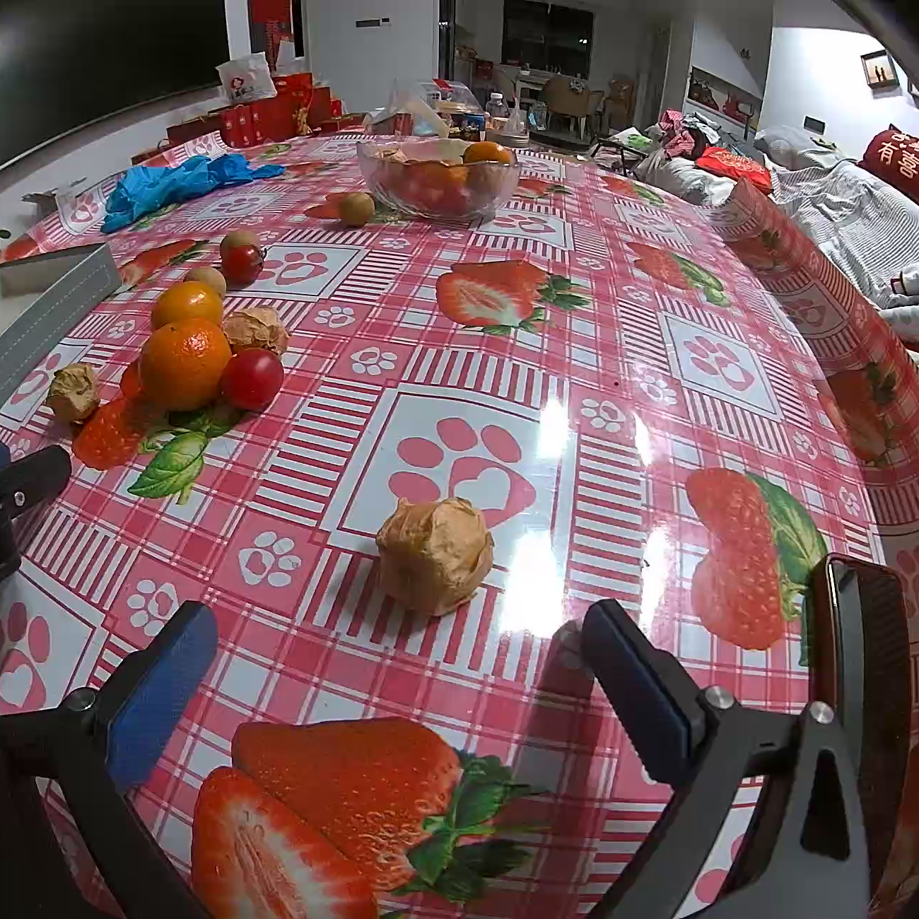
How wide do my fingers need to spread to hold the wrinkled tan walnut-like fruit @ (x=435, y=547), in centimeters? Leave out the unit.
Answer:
2.8
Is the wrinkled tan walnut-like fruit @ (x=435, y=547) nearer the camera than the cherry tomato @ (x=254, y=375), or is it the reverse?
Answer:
wrinkled tan walnut-like fruit
